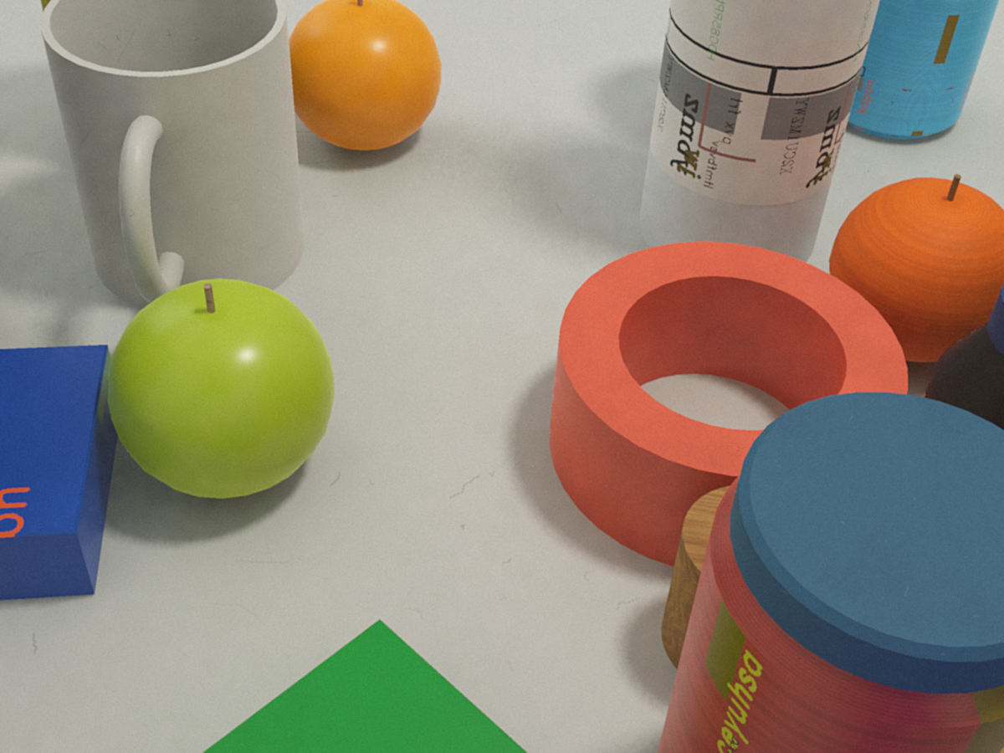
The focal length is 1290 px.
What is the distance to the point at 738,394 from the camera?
0.48 meters

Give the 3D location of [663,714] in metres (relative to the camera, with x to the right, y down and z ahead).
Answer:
(0.048, 0.100, 0.383)

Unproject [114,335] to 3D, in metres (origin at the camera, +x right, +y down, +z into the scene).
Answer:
(-0.148, -0.016, 0.493)

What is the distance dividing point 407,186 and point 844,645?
366 millimetres

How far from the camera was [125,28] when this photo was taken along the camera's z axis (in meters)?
0.50

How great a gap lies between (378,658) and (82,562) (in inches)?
3.99

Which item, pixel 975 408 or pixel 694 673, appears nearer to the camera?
pixel 694 673

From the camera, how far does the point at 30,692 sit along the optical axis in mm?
379

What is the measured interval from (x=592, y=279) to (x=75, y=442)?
182 millimetres

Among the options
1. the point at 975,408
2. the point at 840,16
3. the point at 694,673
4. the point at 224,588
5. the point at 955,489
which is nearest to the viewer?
the point at 955,489

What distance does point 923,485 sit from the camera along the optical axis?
273mm

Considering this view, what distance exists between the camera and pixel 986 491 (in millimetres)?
272

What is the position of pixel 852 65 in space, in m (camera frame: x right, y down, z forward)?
(0.129, -0.114, 0.474)

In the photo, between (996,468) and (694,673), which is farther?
(694,673)

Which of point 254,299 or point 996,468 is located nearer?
point 996,468

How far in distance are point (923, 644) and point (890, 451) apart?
0.164 ft

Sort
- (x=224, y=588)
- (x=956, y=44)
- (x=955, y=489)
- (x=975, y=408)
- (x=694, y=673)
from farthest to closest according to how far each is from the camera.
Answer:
1. (x=956, y=44)
2. (x=224, y=588)
3. (x=975, y=408)
4. (x=694, y=673)
5. (x=955, y=489)

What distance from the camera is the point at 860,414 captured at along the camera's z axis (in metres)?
0.29

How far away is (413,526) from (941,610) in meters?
0.21

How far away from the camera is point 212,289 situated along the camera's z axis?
397mm

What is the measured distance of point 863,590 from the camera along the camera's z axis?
0.827 ft

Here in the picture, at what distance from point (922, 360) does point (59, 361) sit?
310mm

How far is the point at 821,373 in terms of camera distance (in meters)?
0.45
